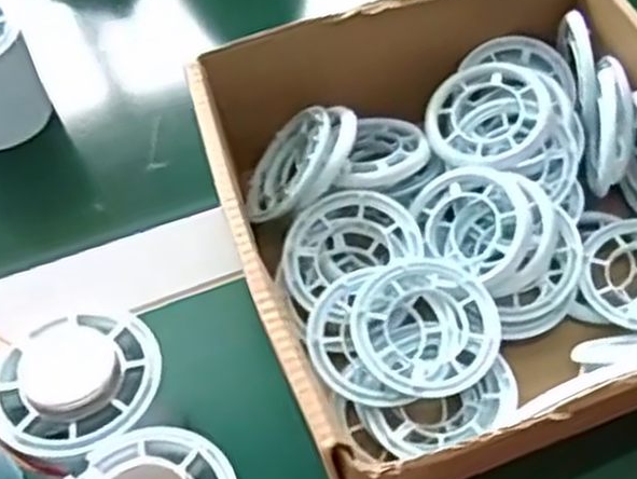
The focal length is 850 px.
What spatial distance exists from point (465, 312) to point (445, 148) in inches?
3.20

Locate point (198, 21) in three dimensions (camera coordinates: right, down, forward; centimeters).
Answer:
(-14.4, -27.3, 112.4)

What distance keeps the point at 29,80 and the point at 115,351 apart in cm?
19.4

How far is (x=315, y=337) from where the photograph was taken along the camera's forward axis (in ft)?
1.09

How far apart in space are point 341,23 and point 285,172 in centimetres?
7.0

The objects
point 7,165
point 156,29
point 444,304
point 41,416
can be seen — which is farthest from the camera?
point 156,29

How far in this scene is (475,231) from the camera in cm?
36.4

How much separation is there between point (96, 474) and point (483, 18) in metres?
0.26

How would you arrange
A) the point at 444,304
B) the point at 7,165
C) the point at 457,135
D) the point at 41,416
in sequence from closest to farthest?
1. the point at 41,416
2. the point at 444,304
3. the point at 457,135
4. the point at 7,165

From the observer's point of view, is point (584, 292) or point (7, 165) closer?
point (584, 292)

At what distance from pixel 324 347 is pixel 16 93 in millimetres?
207

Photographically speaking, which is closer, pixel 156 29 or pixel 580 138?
pixel 580 138

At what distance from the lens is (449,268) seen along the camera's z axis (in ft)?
1.13

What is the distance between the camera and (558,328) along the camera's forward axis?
34.9 cm

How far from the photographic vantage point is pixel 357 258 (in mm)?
368

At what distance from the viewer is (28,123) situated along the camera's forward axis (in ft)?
1.45

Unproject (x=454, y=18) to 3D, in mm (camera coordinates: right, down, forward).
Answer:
(63, -102, 392)

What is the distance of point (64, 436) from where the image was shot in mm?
292

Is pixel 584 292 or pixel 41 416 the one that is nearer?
pixel 41 416

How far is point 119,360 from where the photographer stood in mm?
301

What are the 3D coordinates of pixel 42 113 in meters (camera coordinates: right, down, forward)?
(-0.133, -0.061, 0.452)

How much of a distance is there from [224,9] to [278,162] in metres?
0.79

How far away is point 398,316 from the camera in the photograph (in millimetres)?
342
